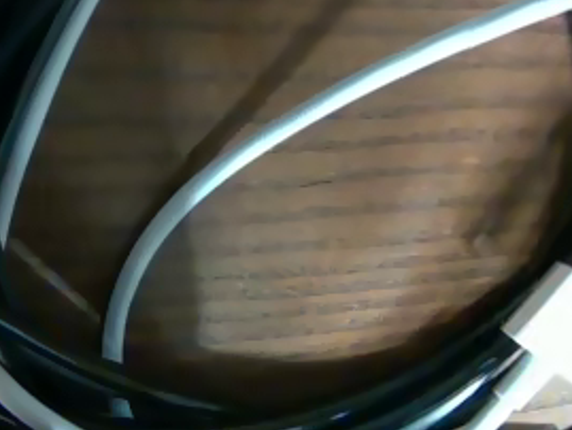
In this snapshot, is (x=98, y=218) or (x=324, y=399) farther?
(x=324, y=399)

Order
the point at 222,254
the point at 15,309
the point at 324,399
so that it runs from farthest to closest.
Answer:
the point at 324,399, the point at 222,254, the point at 15,309

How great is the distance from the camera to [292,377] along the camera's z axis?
0.382ft

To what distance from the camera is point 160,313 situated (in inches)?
3.88

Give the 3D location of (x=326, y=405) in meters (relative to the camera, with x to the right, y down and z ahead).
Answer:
(0.006, 0.030, 0.112)

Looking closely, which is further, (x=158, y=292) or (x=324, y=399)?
(x=324, y=399)

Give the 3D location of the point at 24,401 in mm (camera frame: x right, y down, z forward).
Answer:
(-32, 23, 82)

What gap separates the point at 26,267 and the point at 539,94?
0.08 metres

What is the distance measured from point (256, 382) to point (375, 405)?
0.75 inches

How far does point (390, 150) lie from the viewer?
0.355 feet

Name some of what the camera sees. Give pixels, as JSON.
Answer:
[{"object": "cables", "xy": [343, 103]}]

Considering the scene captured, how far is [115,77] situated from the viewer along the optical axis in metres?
0.08

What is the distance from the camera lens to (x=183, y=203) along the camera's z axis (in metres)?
0.09

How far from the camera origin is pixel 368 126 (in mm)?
104

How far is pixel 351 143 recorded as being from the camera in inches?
4.09

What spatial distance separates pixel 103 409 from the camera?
9.3cm

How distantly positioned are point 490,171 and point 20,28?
0.08 metres

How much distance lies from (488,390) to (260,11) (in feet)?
0.24
